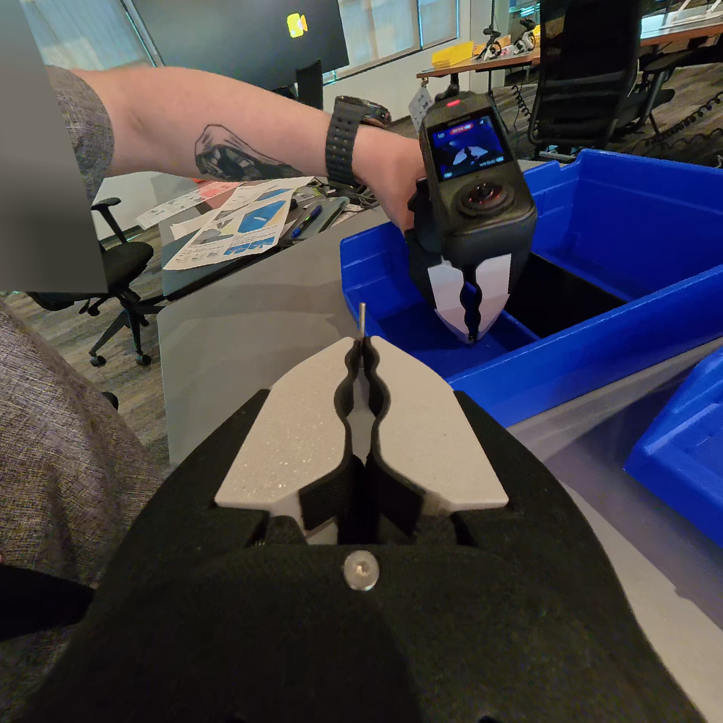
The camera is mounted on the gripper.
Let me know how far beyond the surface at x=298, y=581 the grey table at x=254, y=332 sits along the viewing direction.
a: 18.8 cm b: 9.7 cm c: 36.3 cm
c
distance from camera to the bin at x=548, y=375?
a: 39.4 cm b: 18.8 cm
b
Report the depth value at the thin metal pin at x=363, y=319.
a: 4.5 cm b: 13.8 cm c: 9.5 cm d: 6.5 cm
b
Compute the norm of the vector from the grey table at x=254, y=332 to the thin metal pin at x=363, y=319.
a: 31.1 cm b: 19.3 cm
a
